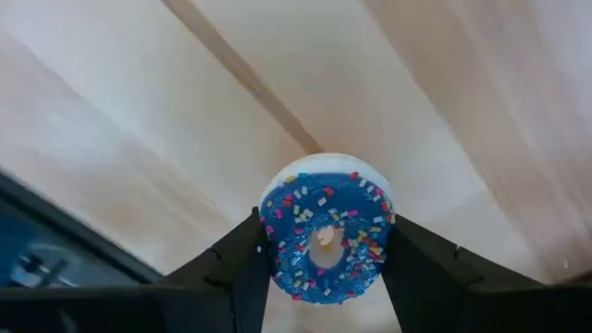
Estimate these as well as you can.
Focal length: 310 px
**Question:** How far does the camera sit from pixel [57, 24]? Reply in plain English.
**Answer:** 3.4 inches, roughly.

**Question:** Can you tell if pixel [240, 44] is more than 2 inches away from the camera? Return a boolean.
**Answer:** true

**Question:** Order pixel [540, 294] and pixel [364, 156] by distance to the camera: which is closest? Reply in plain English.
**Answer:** Pixel [540, 294], I think.

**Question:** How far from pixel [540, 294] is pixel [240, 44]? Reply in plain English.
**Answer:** My estimate is 3.4 inches.

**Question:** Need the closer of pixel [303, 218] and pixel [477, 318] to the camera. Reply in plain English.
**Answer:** That would be pixel [477, 318].

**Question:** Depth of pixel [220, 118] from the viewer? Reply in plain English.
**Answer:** The depth is 4.0 inches.

